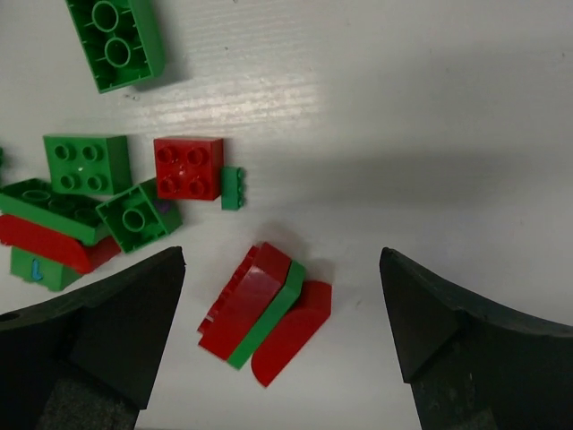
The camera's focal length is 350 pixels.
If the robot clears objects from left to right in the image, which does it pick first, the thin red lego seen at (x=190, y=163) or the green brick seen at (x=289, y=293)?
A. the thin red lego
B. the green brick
A.
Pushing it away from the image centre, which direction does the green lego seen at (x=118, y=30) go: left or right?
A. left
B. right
A.
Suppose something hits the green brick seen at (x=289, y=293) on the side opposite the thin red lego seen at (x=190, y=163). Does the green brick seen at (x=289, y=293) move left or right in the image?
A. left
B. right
A.
